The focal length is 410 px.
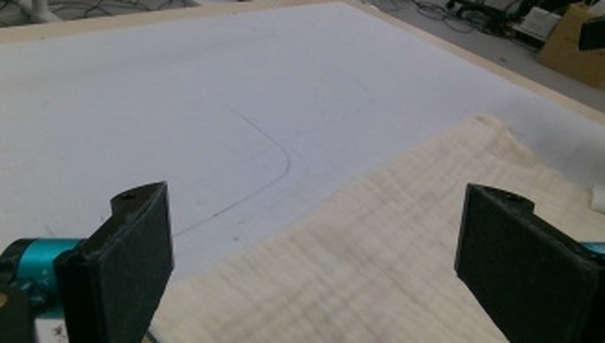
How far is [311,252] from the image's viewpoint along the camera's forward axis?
20.5 centimetres

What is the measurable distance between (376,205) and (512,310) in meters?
0.166

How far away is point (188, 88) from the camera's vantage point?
0.302 meters

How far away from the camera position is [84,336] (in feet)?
0.206

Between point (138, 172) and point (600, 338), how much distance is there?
0.210 metres

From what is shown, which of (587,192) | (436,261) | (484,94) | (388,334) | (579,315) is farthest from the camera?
(484,94)

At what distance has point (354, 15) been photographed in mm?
538

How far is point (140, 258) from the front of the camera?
0.079 metres

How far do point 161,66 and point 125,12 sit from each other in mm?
1970

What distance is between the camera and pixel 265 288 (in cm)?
18.2

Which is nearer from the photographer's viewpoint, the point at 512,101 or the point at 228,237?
the point at 228,237

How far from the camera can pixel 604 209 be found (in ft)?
0.985

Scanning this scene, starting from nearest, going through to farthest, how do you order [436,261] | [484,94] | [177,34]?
[436,261] → [177,34] → [484,94]

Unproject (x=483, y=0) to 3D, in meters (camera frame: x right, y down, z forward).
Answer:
(1.463, -1.385, 3.439)

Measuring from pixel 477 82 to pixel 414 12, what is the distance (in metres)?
2.932

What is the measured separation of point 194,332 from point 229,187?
90 mm

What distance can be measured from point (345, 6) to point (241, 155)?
38.6cm

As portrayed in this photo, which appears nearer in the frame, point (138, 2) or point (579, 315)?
point (579, 315)

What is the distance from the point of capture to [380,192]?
10.09 inches

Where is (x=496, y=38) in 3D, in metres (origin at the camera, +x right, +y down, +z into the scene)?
(1.383, -0.953, 3.027)

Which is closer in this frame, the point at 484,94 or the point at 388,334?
the point at 388,334

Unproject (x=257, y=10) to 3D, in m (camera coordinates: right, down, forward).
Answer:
(-0.052, -0.185, 0.470)

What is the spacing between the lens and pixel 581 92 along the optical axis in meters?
2.552
